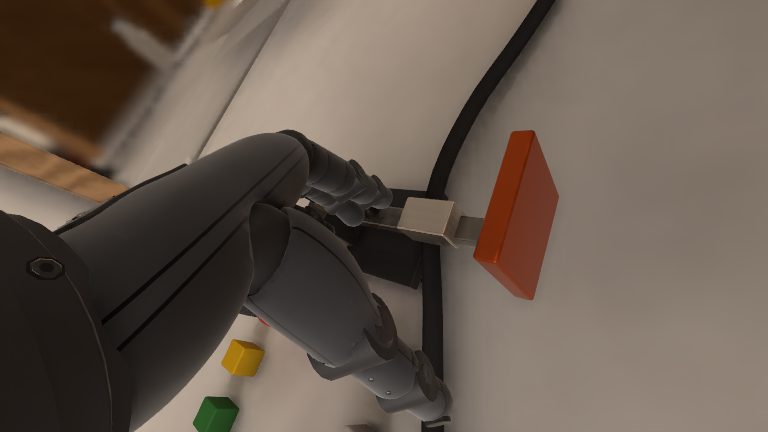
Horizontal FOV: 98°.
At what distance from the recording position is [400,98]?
16.73 inches

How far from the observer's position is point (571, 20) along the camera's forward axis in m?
0.324

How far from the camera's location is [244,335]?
1.300ft

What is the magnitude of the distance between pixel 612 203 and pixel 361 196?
0.593ft

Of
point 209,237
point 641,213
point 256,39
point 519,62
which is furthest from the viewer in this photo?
point 256,39

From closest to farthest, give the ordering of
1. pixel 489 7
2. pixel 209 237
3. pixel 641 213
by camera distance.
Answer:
pixel 209 237 → pixel 641 213 → pixel 489 7

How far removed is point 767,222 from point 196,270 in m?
0.278

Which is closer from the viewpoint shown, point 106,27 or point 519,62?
point 519,62

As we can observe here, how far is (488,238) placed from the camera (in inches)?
5.91

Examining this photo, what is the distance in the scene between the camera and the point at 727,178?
0.204 m

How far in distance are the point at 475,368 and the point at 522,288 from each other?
0.311 ft

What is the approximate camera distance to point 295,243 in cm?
8.5

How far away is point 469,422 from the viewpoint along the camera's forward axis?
225 millimetres

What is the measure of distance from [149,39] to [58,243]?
83.6 centimetres

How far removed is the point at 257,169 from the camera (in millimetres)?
94

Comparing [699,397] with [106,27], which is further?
[106,27]

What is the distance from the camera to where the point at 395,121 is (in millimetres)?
410

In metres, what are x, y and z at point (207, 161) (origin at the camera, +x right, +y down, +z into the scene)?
(-0.047, -0.015, 0.089)

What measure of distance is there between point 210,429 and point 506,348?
0.297 meters

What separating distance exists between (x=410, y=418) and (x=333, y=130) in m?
0.373

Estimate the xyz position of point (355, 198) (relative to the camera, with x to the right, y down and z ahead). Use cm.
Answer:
(-1.6, -1.0, 18.1)

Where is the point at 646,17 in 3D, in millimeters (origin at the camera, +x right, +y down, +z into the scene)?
(222, -168, 281)
